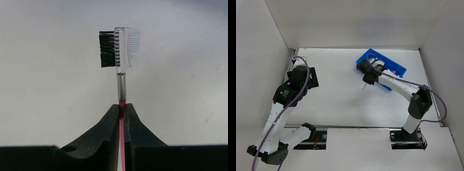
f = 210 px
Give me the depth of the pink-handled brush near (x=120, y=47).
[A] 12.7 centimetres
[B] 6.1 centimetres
[A]

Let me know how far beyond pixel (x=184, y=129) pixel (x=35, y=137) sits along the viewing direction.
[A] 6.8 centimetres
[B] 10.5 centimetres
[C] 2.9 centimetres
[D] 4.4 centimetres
[A]

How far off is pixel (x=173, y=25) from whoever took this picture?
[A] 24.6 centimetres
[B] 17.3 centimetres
[A]

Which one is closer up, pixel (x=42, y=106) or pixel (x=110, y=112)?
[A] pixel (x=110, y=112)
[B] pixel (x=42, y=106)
[A]

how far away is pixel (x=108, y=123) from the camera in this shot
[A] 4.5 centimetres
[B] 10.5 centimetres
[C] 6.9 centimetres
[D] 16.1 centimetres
[B]

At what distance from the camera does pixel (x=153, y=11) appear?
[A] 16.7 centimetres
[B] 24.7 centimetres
[B]

